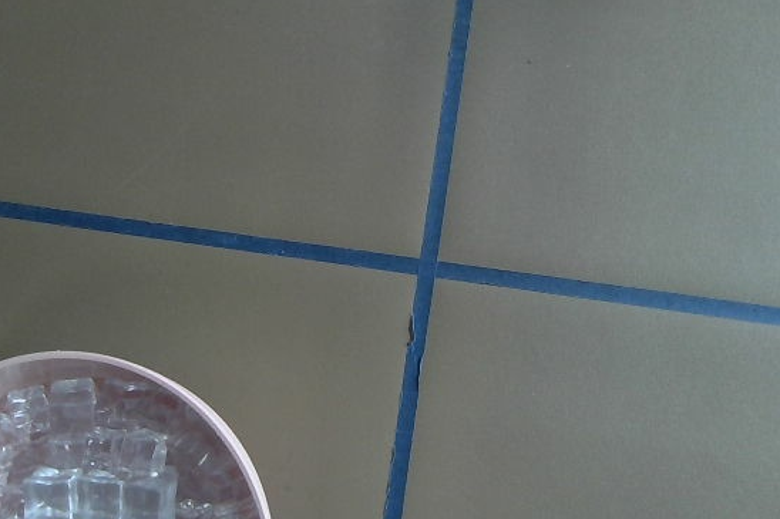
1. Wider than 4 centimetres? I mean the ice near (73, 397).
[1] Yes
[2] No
[2]
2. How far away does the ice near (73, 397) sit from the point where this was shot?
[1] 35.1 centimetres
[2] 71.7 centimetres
[1]
